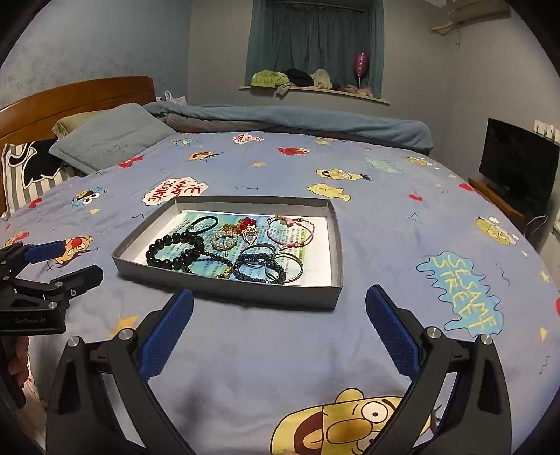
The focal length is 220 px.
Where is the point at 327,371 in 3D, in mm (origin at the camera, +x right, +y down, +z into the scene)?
(43, 121, 151)

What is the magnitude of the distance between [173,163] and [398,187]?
2.361 feet

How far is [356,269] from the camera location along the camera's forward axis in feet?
0.855

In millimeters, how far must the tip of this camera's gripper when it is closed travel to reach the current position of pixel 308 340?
86

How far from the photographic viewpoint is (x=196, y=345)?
0.171m

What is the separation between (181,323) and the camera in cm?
9.2

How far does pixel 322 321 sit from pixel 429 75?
2.734m

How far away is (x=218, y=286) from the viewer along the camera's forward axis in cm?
21.0

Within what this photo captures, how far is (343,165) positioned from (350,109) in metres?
1.780

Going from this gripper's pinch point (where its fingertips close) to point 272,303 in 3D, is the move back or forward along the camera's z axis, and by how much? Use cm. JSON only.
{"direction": "forward", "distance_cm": 8.3}

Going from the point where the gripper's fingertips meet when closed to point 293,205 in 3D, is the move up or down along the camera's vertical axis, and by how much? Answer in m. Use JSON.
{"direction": "up", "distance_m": 0.076}

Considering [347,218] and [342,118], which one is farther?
[342,118]

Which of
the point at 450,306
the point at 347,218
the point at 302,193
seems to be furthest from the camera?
the point at 302,193

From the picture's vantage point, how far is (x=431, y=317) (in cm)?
18.6

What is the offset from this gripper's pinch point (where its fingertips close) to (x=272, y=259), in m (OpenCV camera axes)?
(-0.008, 0.002, 0.151)

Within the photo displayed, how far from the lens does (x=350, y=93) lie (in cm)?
187.2

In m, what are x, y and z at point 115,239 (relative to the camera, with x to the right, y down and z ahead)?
(-0.297, 0.018, 0.313)

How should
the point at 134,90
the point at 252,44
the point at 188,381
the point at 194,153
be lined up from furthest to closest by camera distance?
the point at 252,44 → the point at 134,90 → the point at 194,153 → the point at 188,381

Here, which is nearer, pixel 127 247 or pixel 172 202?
pixel 127 247

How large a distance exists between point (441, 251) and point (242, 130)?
113.8 cm

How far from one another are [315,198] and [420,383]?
1.066 ft

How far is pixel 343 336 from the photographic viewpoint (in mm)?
178

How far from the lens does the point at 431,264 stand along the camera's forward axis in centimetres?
25.8

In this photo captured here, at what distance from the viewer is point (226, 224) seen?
0.350 m

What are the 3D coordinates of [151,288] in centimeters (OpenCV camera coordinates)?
(-15.5, 7.3, 22.7)

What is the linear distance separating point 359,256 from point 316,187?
242 millimetres

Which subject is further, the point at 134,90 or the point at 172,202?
the point at 134,90
